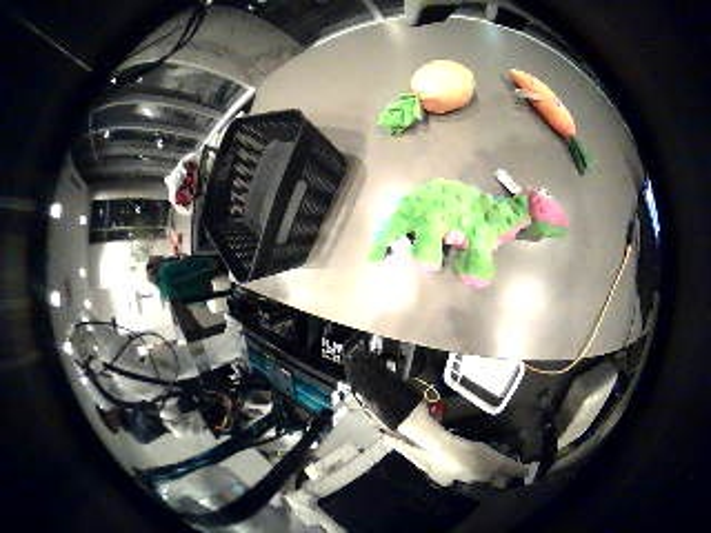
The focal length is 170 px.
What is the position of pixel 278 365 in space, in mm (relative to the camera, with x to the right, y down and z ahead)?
(-183, 256, 354)

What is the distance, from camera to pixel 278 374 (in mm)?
353

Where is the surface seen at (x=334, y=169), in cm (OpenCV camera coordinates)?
(-3.2, -16.2, 26.9)

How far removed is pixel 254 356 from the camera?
16.44 inches

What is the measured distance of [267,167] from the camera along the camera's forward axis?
1.344ft

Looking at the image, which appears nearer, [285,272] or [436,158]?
[436,158]

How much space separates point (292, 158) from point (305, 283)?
255mm

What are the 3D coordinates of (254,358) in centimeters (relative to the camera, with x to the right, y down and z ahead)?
(-29.9, 29.3, 42.0)

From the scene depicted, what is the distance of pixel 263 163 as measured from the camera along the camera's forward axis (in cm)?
42.0

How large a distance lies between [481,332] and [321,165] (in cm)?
35.9

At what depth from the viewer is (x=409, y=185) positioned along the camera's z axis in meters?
0.25

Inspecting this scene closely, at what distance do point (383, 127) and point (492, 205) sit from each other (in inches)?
9.28

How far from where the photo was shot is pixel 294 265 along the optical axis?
32.9cm

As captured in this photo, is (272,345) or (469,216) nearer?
(469,216)

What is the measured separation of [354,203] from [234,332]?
1.738 feet

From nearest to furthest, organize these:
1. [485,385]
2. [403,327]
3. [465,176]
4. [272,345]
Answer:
[465,176] → [403,327] → [272,345] → [485,385]

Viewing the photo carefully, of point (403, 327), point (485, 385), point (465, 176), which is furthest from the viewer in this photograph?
point (485, 385)

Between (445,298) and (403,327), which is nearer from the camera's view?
(445,298)

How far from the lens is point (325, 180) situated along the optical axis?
0.876ft

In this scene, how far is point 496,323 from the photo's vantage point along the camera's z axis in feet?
0.64

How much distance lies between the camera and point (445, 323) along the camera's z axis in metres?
0.23

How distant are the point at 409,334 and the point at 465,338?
92mm

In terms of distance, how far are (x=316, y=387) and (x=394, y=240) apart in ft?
1.10
